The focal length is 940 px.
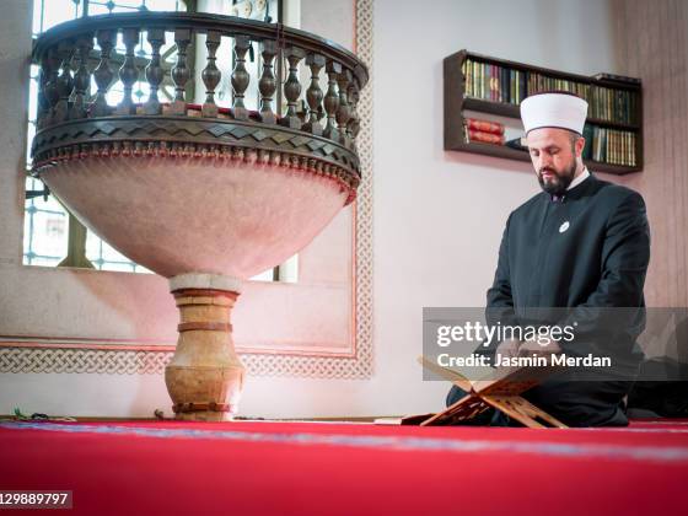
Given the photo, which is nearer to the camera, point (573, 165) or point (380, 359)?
point (573, 165)

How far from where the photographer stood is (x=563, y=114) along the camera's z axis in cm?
312

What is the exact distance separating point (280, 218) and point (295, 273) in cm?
128

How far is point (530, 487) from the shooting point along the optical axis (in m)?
1.05

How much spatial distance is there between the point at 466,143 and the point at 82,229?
208 centimetres

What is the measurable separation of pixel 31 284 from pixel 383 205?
187 cm

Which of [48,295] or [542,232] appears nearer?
[542,232]

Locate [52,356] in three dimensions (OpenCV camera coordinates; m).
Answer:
(-1.25, 0.42, 4.05)

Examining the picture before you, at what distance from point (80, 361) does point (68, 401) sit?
0.17 metres

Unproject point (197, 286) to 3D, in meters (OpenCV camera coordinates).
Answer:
(-0.53, 0.11, 3.44)

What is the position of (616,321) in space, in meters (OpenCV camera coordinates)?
(0.80, 0.19, 2.76)

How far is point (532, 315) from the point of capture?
3.04 m

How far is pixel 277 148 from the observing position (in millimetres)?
3269

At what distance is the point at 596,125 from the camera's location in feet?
18.8

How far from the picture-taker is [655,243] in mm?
5833

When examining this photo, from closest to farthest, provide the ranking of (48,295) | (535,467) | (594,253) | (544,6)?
(535,467)
(594,253)
(48,295)
(544,6)

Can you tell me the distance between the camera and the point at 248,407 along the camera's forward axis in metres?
4.47

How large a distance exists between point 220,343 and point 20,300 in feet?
3.78

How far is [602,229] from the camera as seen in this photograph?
2932 mm

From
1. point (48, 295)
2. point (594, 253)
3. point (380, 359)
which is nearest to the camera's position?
point (594, 253)

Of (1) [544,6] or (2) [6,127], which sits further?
(1) [544,6]

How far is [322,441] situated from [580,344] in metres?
1.30

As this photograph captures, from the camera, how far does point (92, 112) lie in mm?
3192
